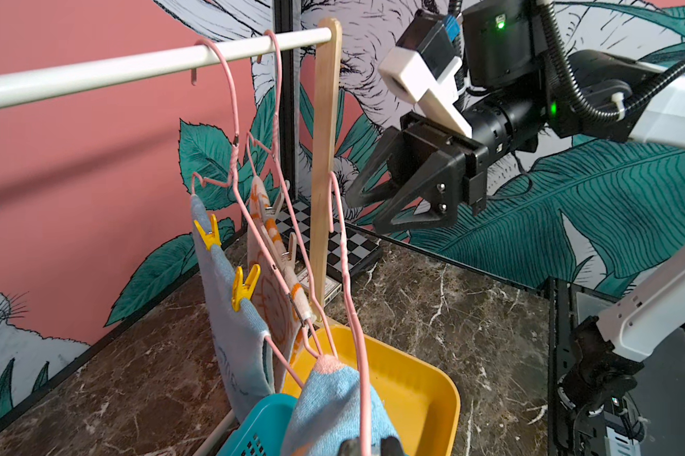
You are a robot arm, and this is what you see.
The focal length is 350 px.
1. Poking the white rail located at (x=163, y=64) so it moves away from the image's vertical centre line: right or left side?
Right.
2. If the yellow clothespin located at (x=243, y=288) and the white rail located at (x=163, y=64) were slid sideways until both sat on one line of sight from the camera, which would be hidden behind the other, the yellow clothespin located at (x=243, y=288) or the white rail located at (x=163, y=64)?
The yellow clothespin.
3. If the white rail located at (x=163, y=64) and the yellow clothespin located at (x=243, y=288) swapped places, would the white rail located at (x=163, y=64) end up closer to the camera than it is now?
No.
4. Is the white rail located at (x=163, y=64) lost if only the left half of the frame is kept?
No.
